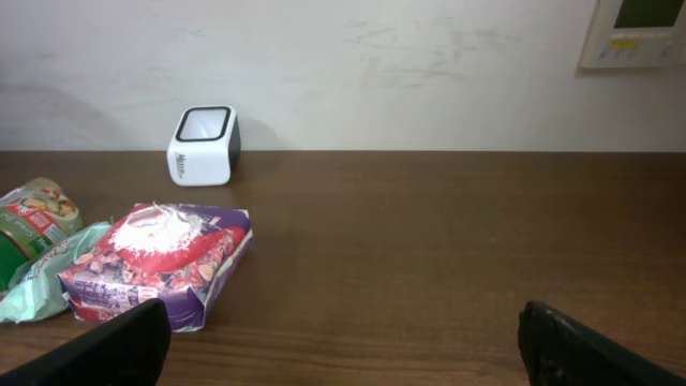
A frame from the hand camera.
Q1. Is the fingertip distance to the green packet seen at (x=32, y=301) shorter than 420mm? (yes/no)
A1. Yes

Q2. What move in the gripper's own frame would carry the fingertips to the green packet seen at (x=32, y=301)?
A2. 250mm left, 126mm down, 143mm forward

